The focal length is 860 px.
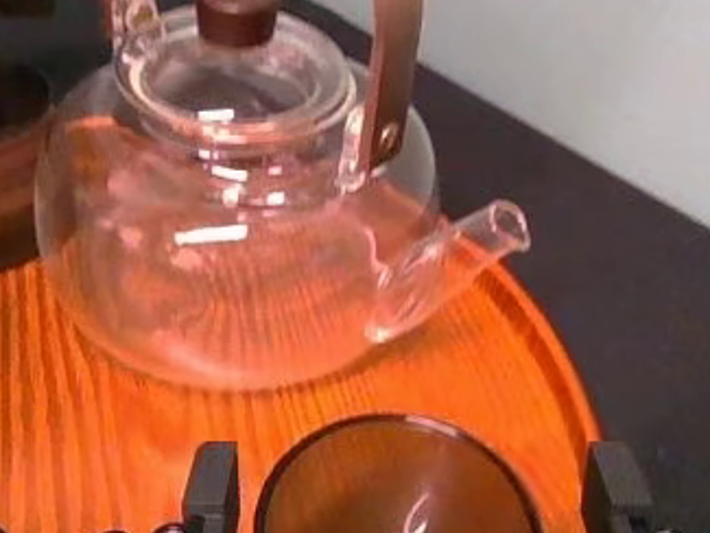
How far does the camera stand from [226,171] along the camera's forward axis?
0.264 metres

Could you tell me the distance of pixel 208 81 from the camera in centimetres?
27.4

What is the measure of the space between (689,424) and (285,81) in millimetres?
188

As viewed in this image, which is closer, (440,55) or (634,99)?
(634,99)

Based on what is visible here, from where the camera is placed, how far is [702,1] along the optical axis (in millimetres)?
372

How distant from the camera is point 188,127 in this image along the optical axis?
264 mm

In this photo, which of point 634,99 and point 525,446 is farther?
point 634,99

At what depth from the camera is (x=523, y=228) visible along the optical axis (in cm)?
25.0

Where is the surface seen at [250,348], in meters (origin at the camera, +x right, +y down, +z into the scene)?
(-0.033, 0.026, 0.278)

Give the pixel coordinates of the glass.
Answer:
(400,529)

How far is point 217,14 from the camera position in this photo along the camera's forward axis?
0.261m

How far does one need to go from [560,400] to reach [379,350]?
0.221ft

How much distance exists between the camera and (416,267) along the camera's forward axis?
0.885 feet

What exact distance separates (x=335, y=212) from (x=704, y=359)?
16.8cm

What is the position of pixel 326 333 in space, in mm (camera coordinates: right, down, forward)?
(-9, 21, 280)

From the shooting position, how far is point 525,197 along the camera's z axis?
411 millimetres

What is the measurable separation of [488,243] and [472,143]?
0.205 metres

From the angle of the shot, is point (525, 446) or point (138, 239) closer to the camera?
point (138, 239)
